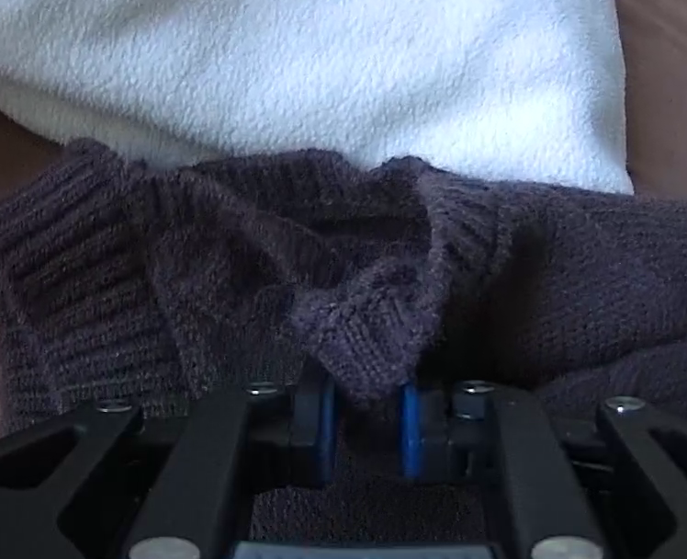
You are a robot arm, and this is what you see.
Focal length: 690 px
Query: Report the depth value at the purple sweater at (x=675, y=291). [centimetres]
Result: 18.6 centimeters.
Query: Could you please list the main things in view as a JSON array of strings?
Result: ["dark purple knitted garment", "white fleecy cloth", "brown surface", "black robot gripper"]
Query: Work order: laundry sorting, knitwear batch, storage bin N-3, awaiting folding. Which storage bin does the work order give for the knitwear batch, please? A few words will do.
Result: Storage bin N-3
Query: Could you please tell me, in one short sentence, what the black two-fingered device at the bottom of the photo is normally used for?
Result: It is normally used for gripping and moving objects.
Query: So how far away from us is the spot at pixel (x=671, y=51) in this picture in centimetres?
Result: 38.7 centimeters.
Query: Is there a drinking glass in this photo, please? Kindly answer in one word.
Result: No
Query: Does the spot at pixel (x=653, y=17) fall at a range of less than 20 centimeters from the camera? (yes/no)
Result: No.
